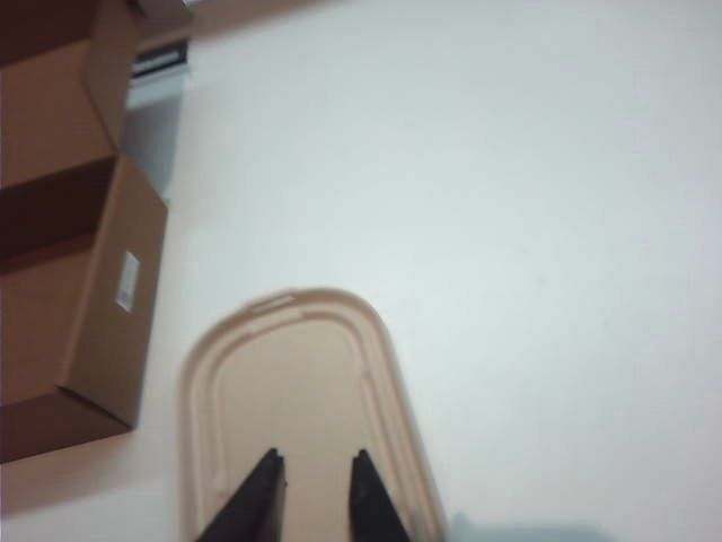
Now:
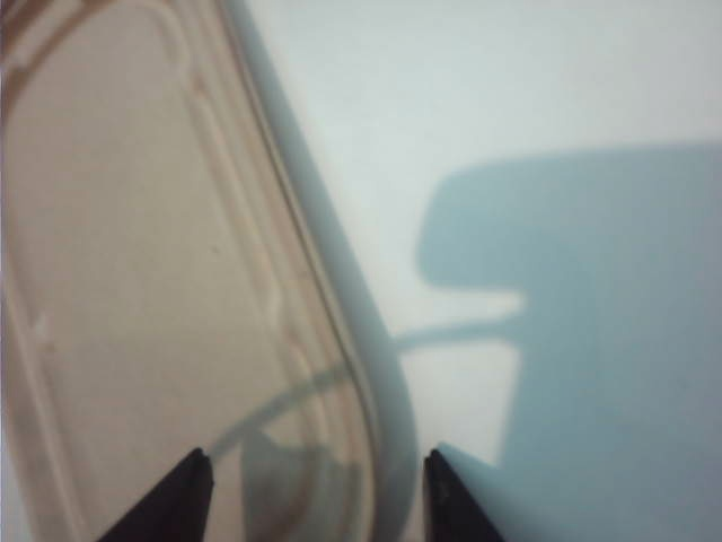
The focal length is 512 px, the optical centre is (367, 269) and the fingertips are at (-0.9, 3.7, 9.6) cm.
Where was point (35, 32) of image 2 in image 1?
[266, 319]
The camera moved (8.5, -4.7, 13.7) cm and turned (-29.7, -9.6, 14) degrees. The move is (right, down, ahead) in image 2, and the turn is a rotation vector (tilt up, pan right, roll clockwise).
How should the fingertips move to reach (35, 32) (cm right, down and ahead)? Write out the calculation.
Same point in image 1: (266, 319)
Lens distortion: small
Corrected for the turn = (266, 319) rotated by (29.7, 9.6, -14) degrees = (331, 58)
Shift in x = 331 − 35 = 296 px
Pixels from centre = 331 − 367 = -36 px
Depth = (focal length × move right − pixels from centre × move ahead) / shift = (512 × 8.5 − (-36) × 13.7) / 296 = (4352 − (-493.2)) / 296 = 4845.2 / 296 = 16.4 cm
Right of the camera = (x − centre x) × depth / focal length = (35 − 367) × 16.4 / 512 = -10.6 cm
Down from the camera = (y − centre y) × depth / focal length = (32 − 269) × 16.4 / 512 = -7.6 cm
From the fingertips = (right, down, depth) − fingertips = (-10.6, -7.6, 16.4) − (-0.9, 3.7, 9.6) = (-9.7, -11.3, 6.8) cm
Is that point where the fingertips would close? no
